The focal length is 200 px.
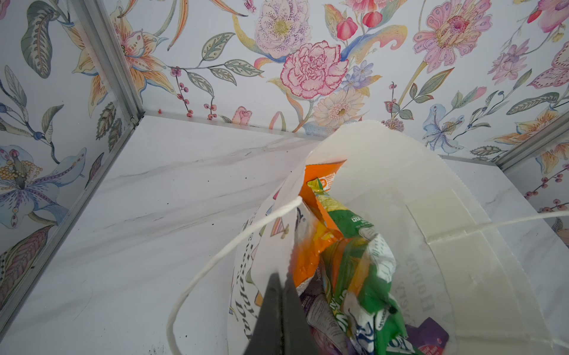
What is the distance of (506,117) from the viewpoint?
597 millimetres

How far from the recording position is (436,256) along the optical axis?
18.9cm

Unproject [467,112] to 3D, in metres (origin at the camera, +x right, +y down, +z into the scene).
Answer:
(0.545, -0.165, 0.583)

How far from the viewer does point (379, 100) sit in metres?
0.540

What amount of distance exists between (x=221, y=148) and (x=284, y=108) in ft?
0.649

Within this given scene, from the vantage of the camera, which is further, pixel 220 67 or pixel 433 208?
pixel 220 67

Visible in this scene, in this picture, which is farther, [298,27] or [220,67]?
[220,67]

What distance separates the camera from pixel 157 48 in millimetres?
429

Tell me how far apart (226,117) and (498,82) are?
723 mm

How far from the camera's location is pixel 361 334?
0.112 m

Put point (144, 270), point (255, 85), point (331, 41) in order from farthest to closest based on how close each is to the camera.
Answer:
point (255, 85)
point (331, 41)
point (144, 270)

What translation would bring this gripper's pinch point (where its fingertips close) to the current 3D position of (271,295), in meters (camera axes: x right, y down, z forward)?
(-0.004, -0.005, -0.017)

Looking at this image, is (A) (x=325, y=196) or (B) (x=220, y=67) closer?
(A) (x=325, y=196)

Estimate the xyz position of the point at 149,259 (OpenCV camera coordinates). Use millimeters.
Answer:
(-213, 130, 321)

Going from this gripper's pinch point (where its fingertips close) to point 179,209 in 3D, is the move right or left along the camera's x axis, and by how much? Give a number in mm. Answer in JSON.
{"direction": "left", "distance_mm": 195}

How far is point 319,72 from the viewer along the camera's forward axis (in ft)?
1.574

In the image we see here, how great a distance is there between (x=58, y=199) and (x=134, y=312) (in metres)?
0.256

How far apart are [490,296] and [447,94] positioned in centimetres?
55.8

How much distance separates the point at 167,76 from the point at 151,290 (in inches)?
16.73

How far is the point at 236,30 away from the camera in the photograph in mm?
411

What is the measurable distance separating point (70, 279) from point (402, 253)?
44.5 cm

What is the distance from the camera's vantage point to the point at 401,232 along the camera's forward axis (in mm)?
216

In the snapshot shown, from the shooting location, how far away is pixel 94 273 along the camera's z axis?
0.296m

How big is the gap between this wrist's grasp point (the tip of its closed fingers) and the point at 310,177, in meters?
0.107

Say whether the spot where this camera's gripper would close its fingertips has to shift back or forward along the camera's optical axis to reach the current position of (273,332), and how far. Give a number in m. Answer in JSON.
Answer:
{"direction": "back", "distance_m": 0.032}

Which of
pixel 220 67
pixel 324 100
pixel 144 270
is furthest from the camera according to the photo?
pixel 324 100

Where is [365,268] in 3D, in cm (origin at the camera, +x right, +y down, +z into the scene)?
(5.0, 5.4, 12.0)
